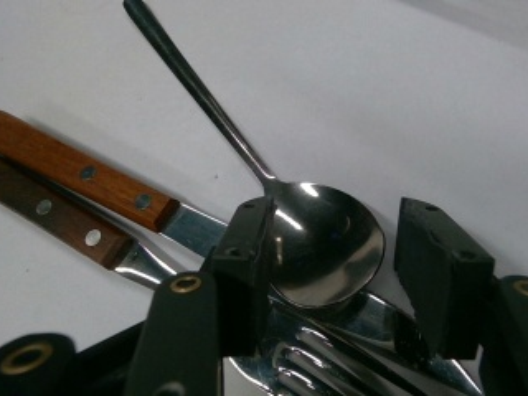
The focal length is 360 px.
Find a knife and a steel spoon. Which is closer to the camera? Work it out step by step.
Knife: at (75, 170), depth ~ 13.2 cm
Steel spoon: at (325, 240), depth ~ 9.3 cm
Comparison: 9.3 < 13.2
Closer to the camera: steel spoon
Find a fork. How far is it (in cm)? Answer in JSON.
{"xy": [35, 205], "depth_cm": 13.0}
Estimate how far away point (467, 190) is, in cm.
12.0
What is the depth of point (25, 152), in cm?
13.8
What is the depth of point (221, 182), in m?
0.131
